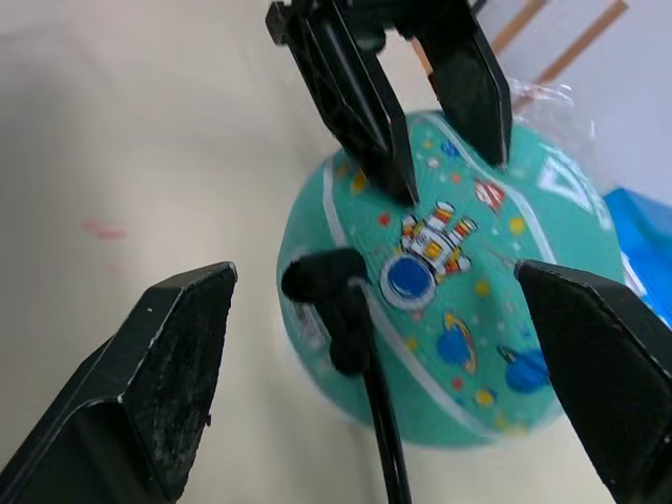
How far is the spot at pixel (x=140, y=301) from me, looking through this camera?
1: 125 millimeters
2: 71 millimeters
2
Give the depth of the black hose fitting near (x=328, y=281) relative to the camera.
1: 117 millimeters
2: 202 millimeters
1
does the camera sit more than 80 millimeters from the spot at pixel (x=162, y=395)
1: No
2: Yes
1
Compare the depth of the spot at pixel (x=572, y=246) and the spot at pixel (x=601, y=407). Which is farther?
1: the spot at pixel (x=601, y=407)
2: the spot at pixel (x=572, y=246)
2
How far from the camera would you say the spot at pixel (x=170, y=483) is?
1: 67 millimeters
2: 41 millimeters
1
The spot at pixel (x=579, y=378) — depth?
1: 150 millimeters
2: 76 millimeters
2
